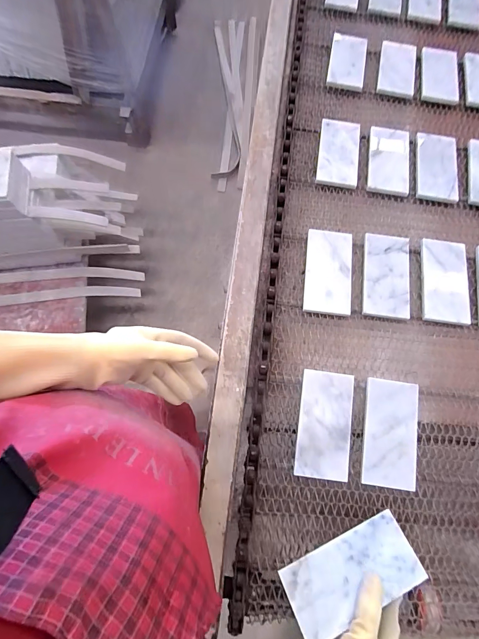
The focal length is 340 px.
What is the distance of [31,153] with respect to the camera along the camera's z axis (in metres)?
1.244

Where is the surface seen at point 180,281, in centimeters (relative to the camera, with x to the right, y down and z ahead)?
(-26.7, -17.1, 158.6)

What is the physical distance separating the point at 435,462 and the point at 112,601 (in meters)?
0.497

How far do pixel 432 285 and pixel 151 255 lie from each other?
1.253 meters

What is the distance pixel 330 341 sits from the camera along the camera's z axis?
1.870ft

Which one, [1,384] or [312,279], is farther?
[312,279]

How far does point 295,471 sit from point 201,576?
0.273 metres

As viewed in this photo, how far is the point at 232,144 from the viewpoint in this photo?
189.4cm

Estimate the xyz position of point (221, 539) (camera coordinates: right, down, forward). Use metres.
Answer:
(-0.023, 0.303, 0.450)

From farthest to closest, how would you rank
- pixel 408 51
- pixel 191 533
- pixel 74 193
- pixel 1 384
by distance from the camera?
pixel 74 193 → pixel 408 51 → pixel 1 384 → pixel 191 533

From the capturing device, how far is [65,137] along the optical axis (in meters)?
1.905

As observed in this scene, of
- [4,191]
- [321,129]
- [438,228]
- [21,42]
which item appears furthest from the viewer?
[21,42]

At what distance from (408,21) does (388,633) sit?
1276 mm

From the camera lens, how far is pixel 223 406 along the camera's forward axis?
0.510 meters

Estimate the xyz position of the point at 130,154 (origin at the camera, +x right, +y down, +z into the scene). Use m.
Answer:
(-0.568, -0.870, 1.874)

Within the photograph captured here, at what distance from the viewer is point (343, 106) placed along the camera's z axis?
0.766 m

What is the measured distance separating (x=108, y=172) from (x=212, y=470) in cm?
164.8

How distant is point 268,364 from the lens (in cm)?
53.4

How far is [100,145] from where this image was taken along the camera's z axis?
1916 millimetres

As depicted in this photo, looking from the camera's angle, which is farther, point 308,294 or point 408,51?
point 408,51

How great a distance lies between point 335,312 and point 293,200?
0.251 m

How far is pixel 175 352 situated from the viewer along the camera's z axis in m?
0.399

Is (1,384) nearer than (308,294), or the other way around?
(1,384)
